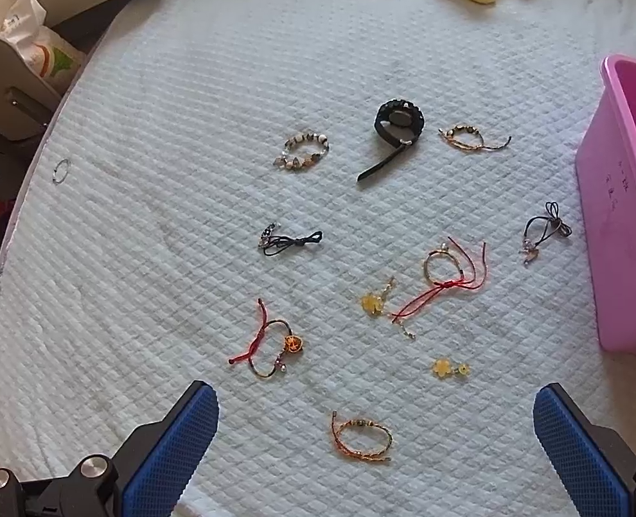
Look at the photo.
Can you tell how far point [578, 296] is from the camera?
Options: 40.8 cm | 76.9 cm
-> 40.8 cm
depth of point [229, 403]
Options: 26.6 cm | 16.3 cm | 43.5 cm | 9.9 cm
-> 43.5 cm
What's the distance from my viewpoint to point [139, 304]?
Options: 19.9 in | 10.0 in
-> 19.9 in
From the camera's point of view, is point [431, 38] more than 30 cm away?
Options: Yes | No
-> Yes
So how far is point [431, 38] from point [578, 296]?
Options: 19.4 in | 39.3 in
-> 19.4 in
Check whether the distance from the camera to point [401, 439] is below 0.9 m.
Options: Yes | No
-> Yes
